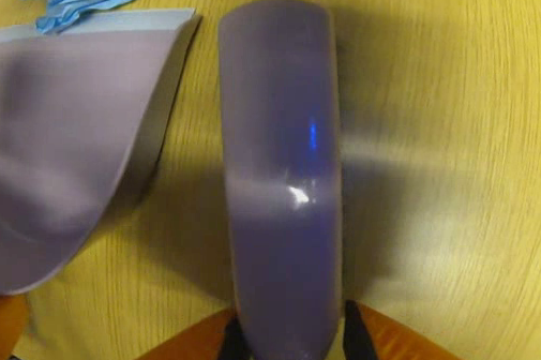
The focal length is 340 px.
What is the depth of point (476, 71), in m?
0.132
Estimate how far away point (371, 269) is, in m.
0.151
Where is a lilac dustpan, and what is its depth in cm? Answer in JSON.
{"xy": [279, 70], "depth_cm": 10.2}
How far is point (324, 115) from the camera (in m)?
0.106
